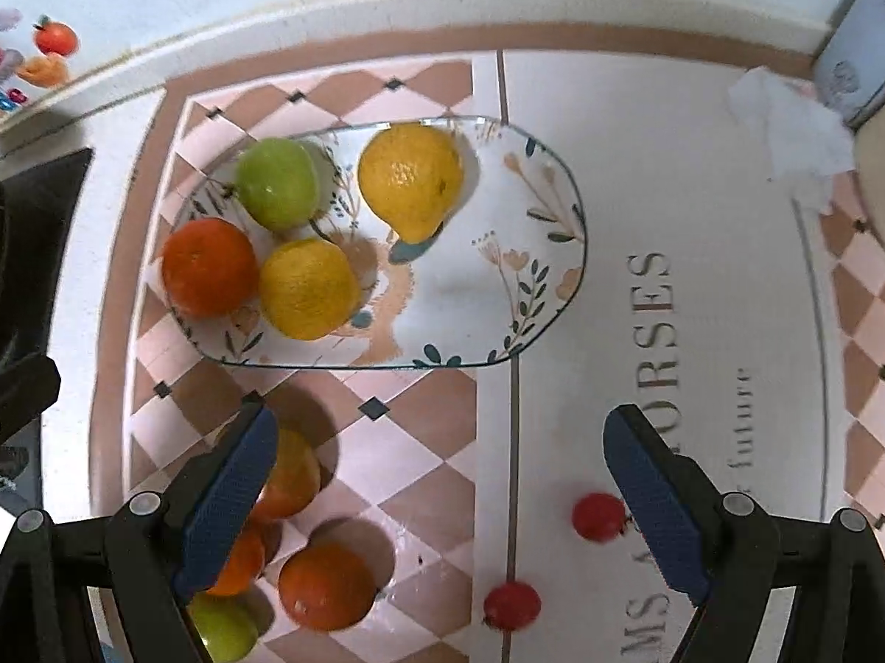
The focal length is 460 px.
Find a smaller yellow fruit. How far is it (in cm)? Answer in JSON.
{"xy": [309, 288], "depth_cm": 23.4}
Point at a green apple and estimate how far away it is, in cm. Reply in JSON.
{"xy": [276, 178], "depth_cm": 25.3}
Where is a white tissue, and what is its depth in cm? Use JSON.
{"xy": [808, 142], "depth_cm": 26.2}
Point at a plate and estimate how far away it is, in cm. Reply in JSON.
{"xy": [469, 295], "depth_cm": 26.7}
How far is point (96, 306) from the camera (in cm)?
31.3
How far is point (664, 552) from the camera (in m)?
0.07
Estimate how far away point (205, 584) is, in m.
0.06
